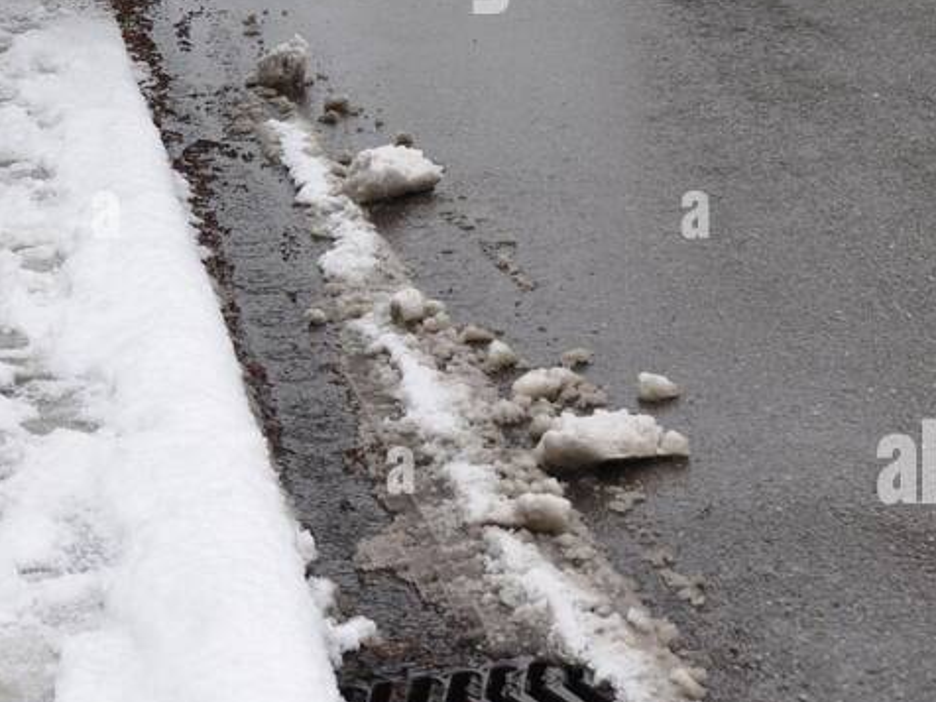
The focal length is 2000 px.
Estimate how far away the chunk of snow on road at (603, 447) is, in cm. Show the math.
Edge pixels: (534, 455), (686, 437)
Physical size ≈ 29.7 cm
Size in the image = √((686 - 534)² + (455 - 437)²) = 153 px
Distance = focal length × physical size / size in the image = 2000 × 29.7 / 153 = 388.2 cm
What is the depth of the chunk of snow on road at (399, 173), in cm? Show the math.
Edge pixels: (346, 187), (438, 165)
Physical size ≈ 27.0 cm
Size in the image = √((438 - 346)² + (187 - 165)²) = 95 px
Distance = focal length × physical size / size in the image = 2000 × 27.0 / 95 = 568.4 cm
